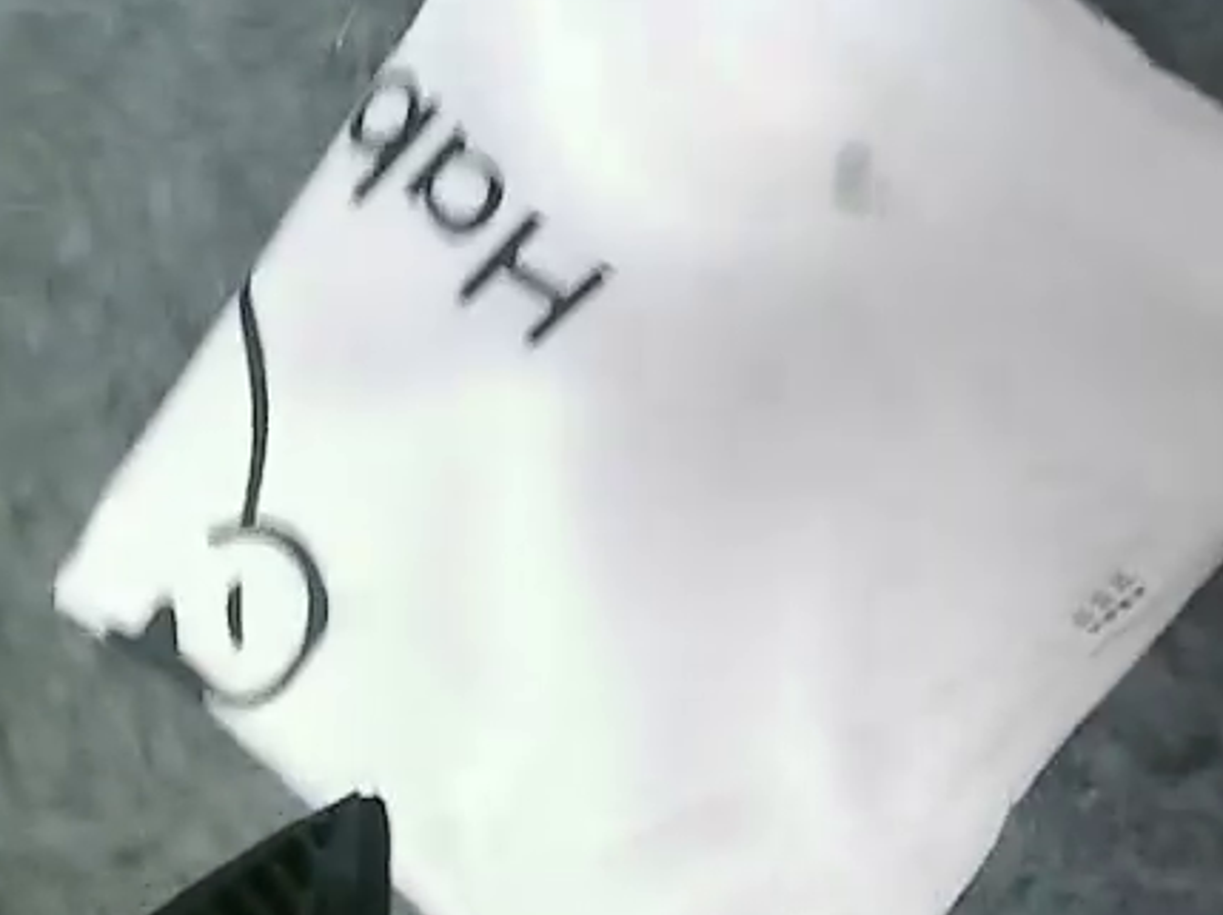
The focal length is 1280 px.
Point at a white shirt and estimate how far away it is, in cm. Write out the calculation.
Pixel: (776, 577)
Edges: (290, 208), (1078, 723)
Size in the image = √((1078 - 290)² + (723 - 208)²) = 941 px
Actual size ≈ 16.0 cm
Depth = focal length × actual size / size in the image = 1280 × 16.0 / 941 = 21.8 cm
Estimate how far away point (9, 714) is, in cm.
24.4
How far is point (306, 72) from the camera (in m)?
0.235
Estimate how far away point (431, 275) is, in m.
0.223
